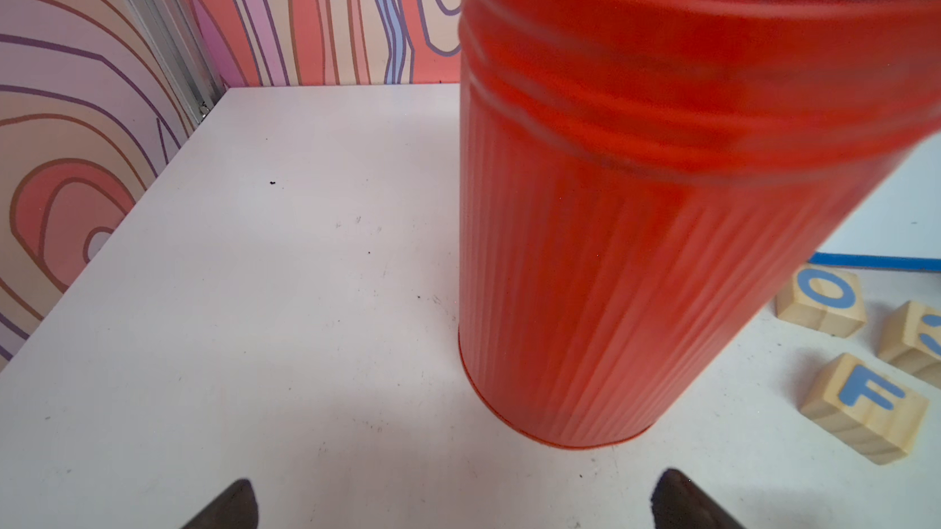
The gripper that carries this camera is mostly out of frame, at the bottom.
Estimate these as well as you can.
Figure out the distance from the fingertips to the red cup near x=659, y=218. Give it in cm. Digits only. 7.8
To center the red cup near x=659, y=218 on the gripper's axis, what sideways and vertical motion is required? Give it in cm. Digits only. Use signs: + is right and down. (4.0, -6.7)
